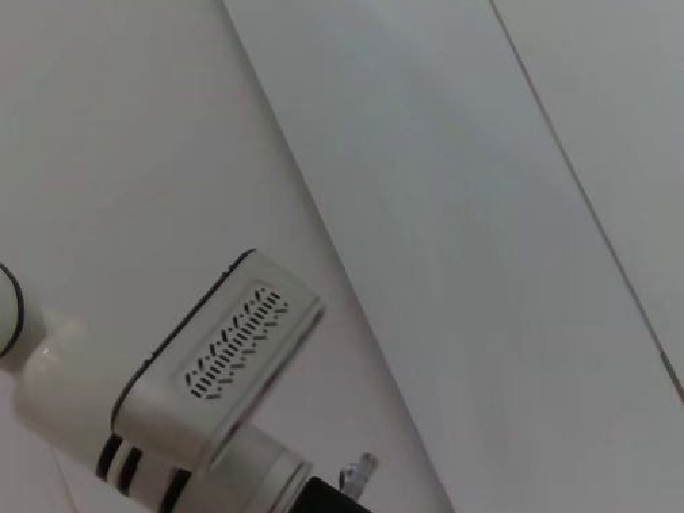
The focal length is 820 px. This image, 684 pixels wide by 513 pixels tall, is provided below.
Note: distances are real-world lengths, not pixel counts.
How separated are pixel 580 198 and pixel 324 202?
407 millimetres

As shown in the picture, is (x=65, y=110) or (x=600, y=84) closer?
(x=600, y=84)

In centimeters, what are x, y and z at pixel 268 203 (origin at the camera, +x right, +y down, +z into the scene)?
(-9.0, -6.5, 100.5)

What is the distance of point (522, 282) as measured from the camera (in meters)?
0.76

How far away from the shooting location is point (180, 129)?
0.98 meters

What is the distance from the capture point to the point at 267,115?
40.81 inches

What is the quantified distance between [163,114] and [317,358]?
342mm

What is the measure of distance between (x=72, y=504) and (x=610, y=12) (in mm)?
673

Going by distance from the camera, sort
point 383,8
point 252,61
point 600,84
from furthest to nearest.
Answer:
point 252,61 > point 383,8 > point 600,84

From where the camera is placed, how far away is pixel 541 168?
2.286 feet

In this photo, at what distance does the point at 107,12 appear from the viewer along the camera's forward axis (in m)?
0.97

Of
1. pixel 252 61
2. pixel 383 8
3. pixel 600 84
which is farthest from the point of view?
pixel 252 61

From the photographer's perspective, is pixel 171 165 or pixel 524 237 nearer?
pixel 524 237

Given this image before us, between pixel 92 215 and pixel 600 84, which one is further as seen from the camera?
pixel 92 215

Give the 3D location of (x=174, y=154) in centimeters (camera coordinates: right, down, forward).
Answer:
(-19.7, -11.9, 96.6)

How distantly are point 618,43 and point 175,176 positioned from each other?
540mm

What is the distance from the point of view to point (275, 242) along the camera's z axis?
0.99 m

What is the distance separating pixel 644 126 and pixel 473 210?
213mm

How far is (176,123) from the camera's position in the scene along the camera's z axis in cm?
97.7

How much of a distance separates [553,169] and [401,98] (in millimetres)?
201

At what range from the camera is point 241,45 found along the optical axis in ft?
3.43

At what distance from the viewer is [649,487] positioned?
70.7 cm

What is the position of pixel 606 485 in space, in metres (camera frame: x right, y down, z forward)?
(0.241, 0.209, 0.752)
